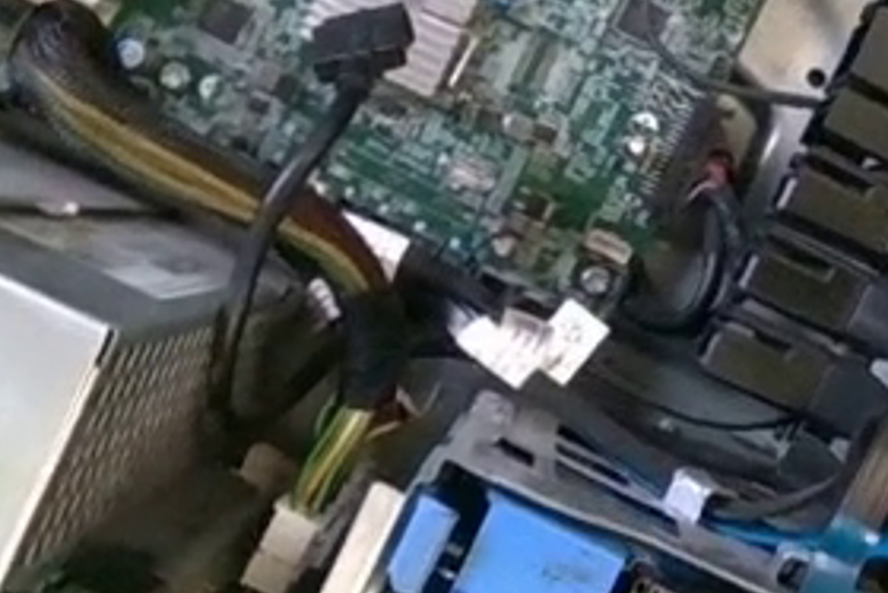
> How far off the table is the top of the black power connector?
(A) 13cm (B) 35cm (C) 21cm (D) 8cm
D
